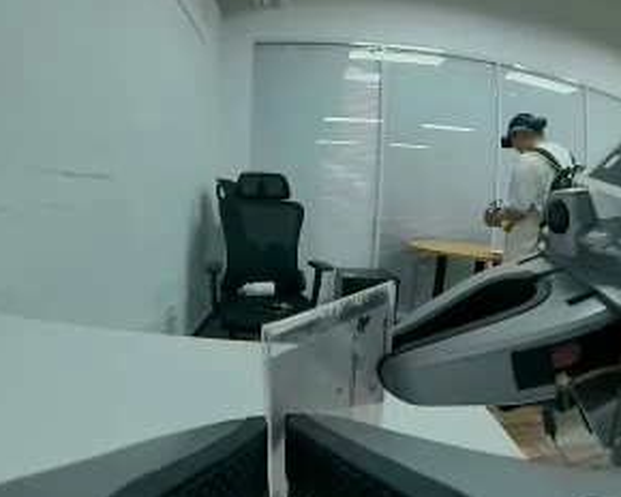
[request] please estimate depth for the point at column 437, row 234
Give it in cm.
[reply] ~246.5 cm
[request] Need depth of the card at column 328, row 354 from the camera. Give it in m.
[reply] ~0.134 m
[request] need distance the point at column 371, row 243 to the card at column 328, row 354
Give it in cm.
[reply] ~236.4 cm
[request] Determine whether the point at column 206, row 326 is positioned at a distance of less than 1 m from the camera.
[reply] no
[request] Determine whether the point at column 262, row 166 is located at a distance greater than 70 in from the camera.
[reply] yes
